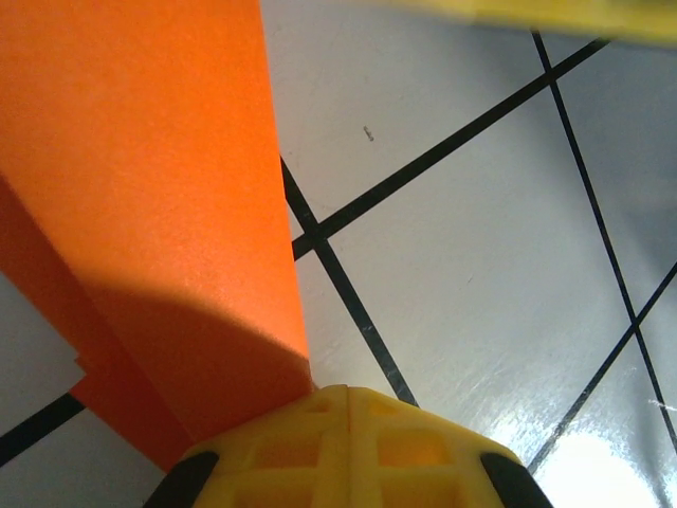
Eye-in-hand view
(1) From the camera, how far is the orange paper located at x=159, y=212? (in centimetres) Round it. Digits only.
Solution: 6
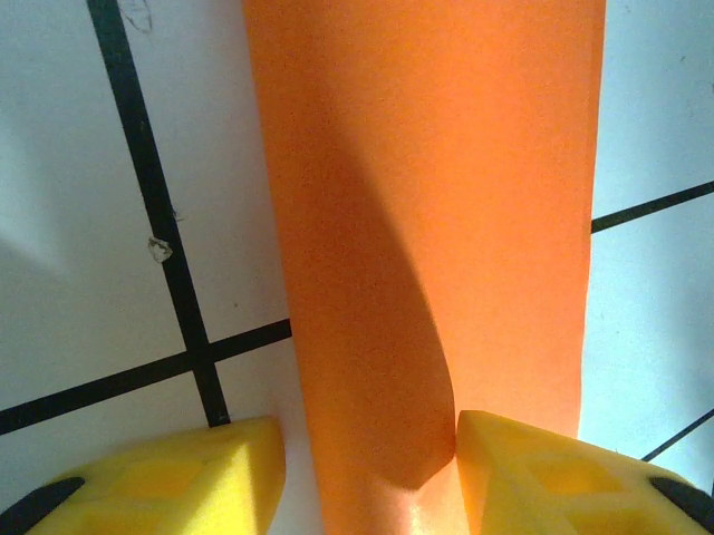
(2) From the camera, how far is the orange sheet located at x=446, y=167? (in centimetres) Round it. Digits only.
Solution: 9
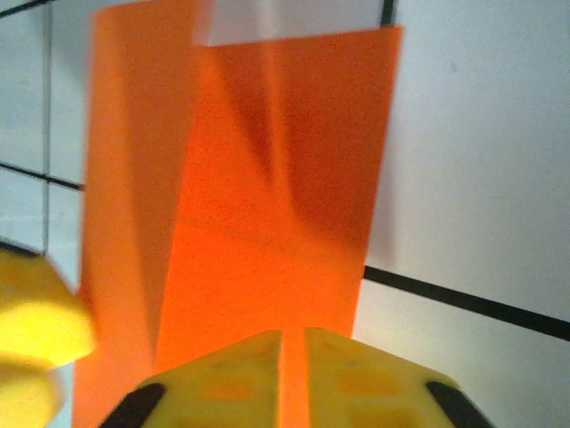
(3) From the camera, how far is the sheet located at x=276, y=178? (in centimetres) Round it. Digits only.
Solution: 11
